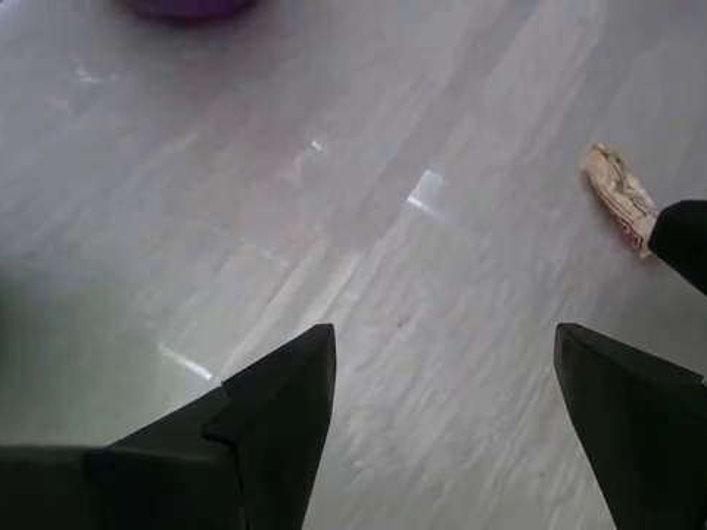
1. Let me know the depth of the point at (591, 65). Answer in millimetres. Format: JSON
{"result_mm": 322}
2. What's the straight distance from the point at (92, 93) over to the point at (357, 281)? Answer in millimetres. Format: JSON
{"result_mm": 183}
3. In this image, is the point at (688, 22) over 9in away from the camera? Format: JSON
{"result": true}
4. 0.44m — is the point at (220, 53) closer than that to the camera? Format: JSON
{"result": true}
